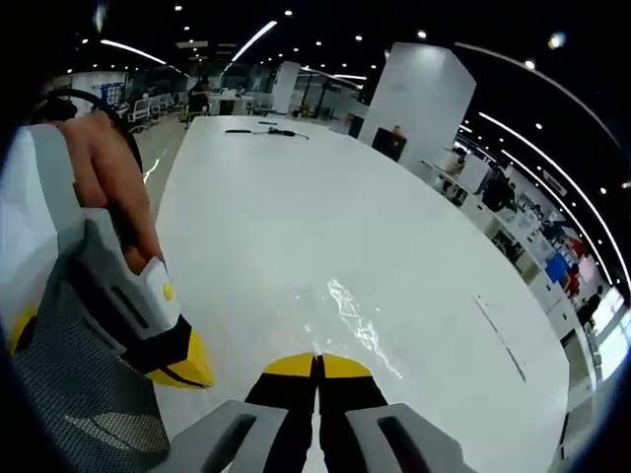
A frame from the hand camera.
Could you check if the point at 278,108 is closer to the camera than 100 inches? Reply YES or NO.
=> NO
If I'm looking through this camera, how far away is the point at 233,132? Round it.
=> 78 centimeters
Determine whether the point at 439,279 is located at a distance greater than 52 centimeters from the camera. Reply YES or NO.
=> NO
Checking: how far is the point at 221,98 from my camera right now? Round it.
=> 304 centimeters
